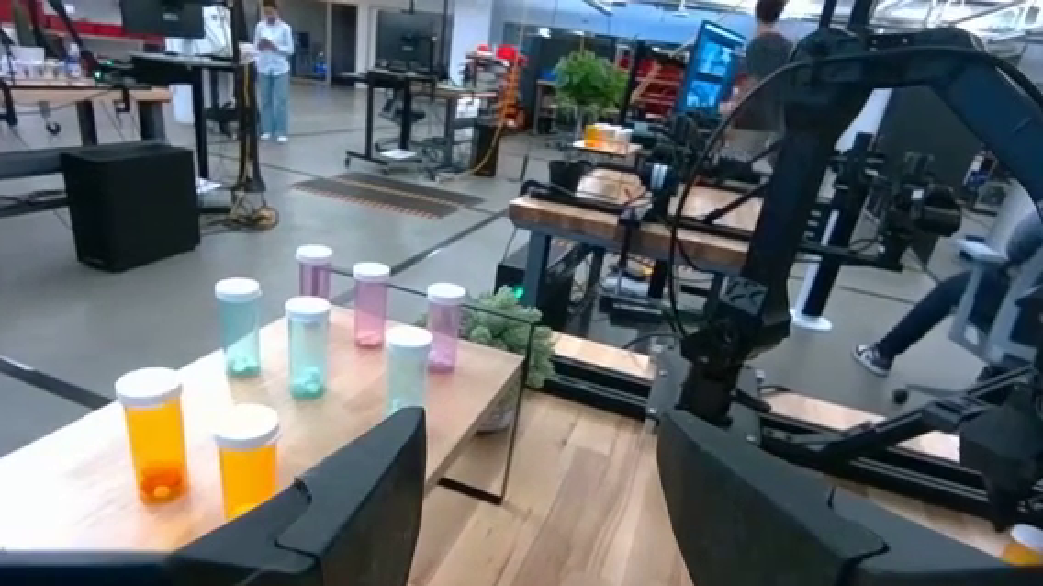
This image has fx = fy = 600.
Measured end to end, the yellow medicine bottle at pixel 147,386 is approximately 6.6 cm.
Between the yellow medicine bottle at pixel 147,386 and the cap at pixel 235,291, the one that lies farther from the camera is the cap.
